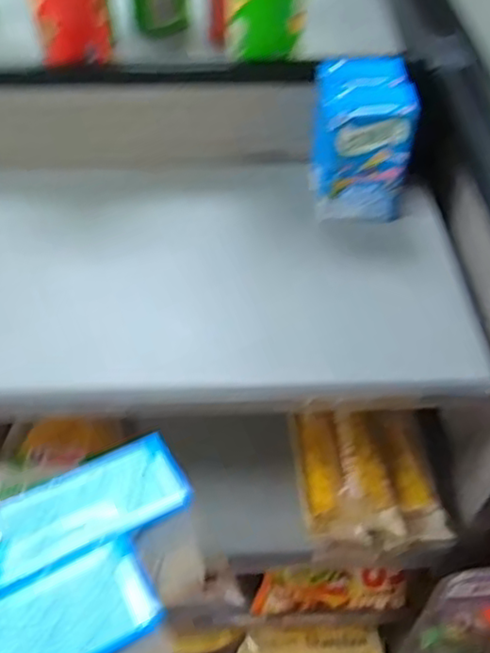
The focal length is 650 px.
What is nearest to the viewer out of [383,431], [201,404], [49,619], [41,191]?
[49,619]

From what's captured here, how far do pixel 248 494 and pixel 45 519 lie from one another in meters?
0.326

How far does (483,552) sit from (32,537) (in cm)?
36.7

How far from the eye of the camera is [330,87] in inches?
21.36

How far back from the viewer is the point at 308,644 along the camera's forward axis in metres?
0.753

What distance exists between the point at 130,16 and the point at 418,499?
56.0cm

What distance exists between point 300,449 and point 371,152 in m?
0.273

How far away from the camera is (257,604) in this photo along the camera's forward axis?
688mm

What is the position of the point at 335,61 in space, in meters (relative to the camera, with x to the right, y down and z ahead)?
(0.078, -0.226, 0.551)

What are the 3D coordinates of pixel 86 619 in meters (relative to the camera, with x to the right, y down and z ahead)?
(-0.057, 0.106, 0.235)

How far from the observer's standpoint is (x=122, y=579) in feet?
0.806

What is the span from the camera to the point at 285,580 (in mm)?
670

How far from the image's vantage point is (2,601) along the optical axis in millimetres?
244

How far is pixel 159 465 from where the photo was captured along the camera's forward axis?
293 millimetres

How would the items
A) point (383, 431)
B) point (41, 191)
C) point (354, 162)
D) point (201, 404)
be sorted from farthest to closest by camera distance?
point (41, 191) > point (383, 431) > point (354, 162) > point (201, 404)

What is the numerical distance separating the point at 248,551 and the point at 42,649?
1.155 feet

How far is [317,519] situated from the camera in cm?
55.9

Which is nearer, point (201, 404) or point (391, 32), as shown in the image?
point (201, 404)

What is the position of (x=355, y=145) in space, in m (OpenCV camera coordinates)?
(0.089, -0.145, 0.519)

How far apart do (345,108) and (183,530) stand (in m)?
0.367

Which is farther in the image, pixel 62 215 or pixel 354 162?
pixel 62 215

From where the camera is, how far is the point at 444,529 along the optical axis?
1.852 feet

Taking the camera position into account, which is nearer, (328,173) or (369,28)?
(328,173)
